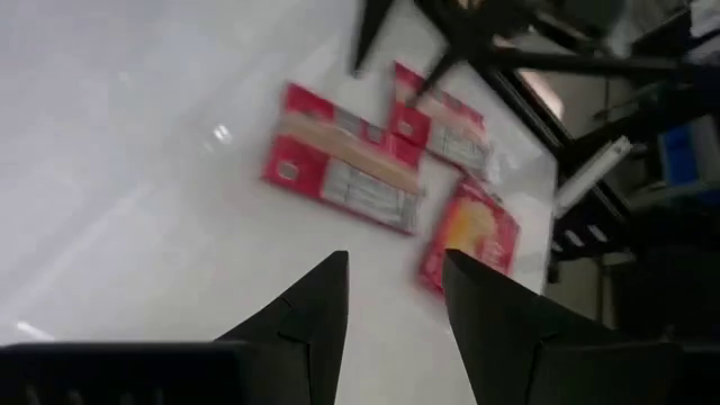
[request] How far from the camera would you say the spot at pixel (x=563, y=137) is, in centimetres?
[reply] 60.2 centimetres
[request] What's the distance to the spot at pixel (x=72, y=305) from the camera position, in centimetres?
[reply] 20.1 centimetres
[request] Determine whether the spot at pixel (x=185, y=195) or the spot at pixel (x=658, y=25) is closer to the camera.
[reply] the spot at pixel (x=185, y=195)
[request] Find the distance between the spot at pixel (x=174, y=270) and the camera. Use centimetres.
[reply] 23.5 centimetres
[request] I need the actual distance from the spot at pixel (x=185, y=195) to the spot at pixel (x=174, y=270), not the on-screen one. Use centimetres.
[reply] 5.3 centimetres
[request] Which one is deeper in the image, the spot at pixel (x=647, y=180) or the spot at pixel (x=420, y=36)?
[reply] the spot at pixel (x=647, y=180)
